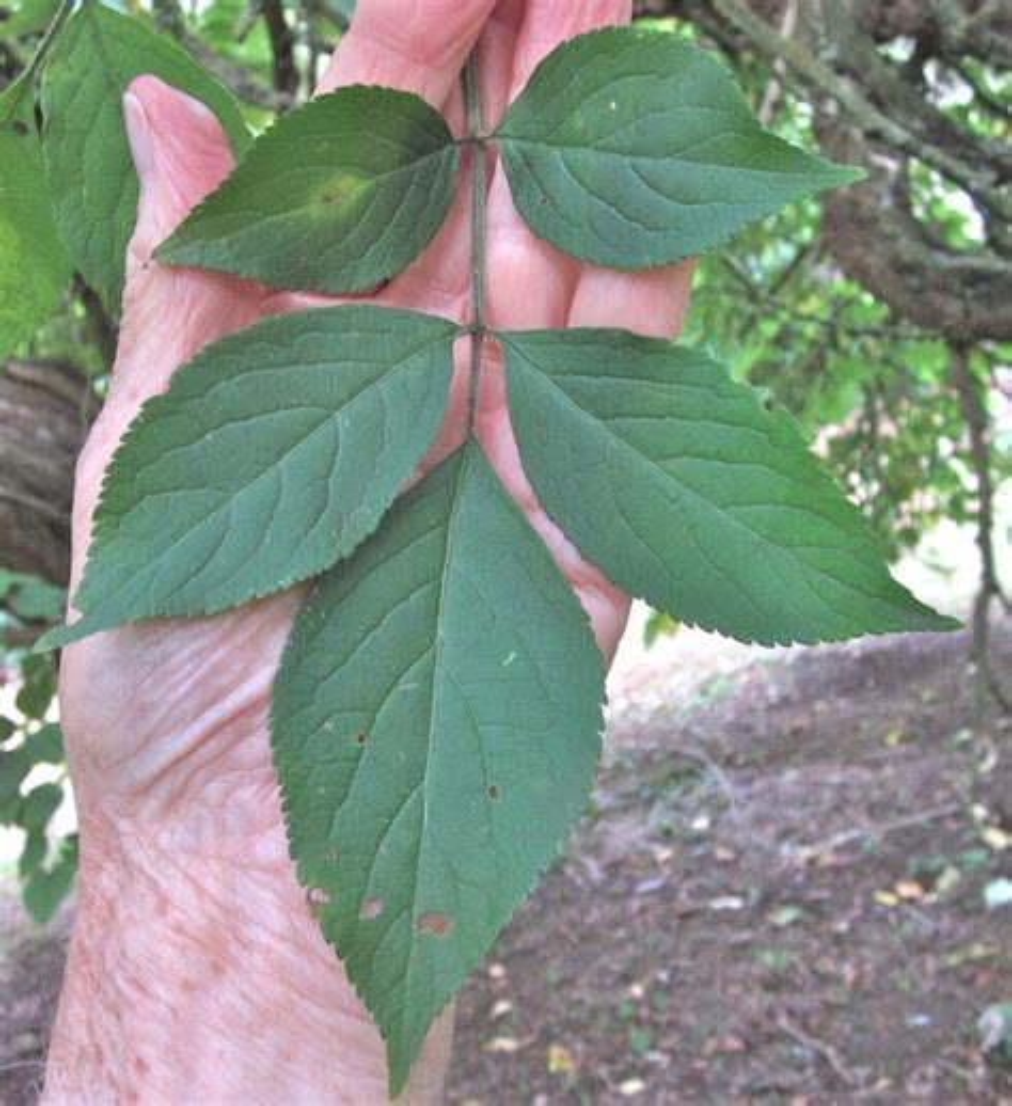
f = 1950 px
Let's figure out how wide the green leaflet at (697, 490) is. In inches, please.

About 1.4 inches

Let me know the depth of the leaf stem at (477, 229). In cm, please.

About 34.1 centimeters

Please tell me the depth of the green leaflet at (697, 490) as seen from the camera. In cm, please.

About 31.0 centimeters

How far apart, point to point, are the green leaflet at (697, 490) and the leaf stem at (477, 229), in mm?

About 66 millimeters

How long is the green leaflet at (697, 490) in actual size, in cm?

About 8.5 centimeters

